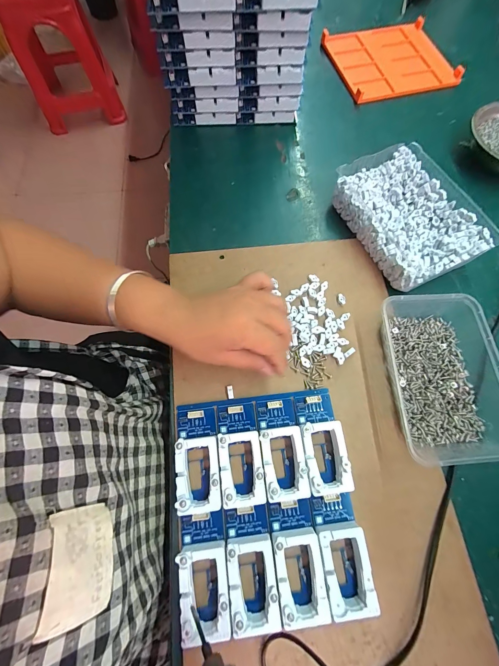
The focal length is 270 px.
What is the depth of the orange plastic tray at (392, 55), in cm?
47.7
